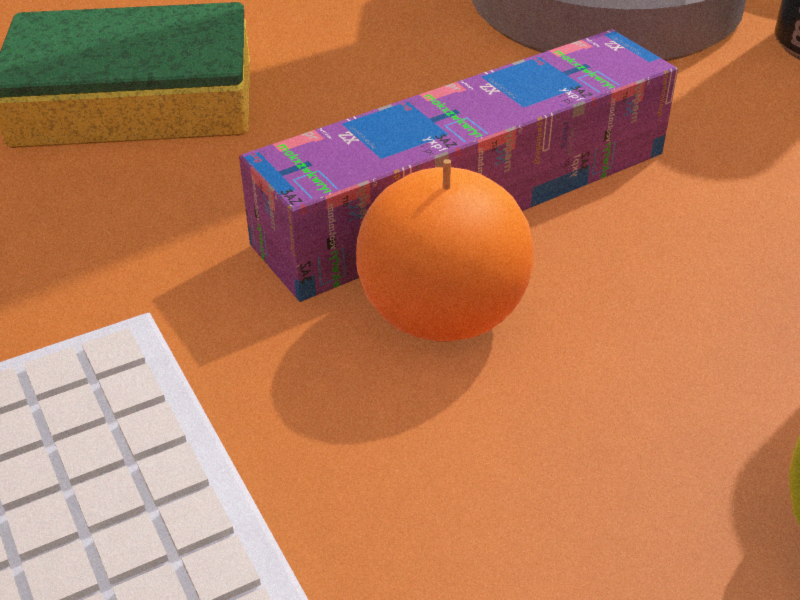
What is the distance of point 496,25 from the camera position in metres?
0.539

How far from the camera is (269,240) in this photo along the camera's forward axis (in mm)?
393

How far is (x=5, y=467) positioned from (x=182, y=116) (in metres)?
0.200

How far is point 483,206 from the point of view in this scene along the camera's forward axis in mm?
345

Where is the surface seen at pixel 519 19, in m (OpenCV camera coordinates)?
(0.058, -0.137, 0.523)

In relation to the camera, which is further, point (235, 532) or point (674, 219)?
point (674, 219)

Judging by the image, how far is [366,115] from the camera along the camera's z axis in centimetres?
40.7

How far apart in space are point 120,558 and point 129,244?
161mm

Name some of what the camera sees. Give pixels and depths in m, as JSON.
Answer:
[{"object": "box", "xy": [472, 123], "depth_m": 0.403}]

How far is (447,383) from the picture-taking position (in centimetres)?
36.0

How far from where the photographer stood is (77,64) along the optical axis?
18.10 inches

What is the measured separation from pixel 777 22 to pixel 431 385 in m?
0.295

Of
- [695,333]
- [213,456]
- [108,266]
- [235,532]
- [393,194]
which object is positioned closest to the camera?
[235,532]

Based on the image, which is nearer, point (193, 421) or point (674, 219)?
point (193, 421)

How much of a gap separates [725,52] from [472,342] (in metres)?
0.247

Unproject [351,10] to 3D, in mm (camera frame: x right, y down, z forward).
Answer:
(-26, -152, 566)

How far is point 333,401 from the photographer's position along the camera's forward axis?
1.161 feet

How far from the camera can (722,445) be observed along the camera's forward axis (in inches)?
13.33
